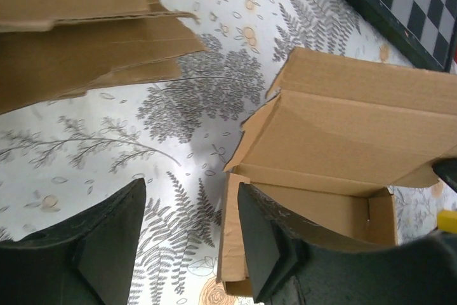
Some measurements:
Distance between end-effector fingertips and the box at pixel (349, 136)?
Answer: Approximately 4.0 inches.
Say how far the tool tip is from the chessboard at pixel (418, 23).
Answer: Approximately 14.5 inches.
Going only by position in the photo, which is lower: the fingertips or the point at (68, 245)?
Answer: The point at (68, 245).
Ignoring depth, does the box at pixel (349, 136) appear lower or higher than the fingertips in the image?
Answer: Higher.
